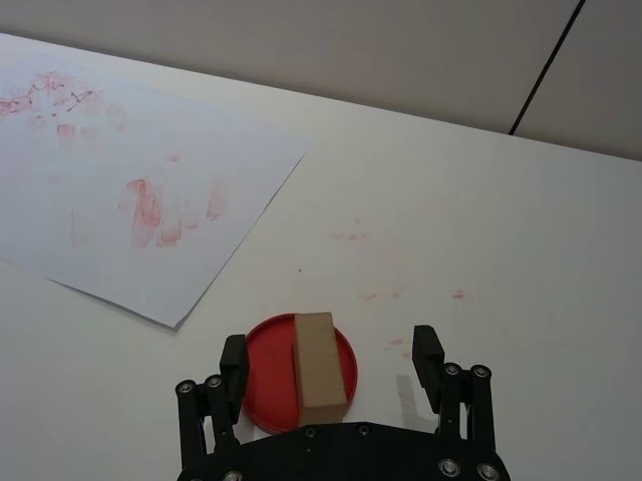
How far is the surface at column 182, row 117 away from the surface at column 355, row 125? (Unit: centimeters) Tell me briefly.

roughly 16.2cm

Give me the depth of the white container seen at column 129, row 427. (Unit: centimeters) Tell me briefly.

The camera can't see the white container from here.

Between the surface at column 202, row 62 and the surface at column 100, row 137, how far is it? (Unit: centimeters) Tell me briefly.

I'd say 14.5cm.

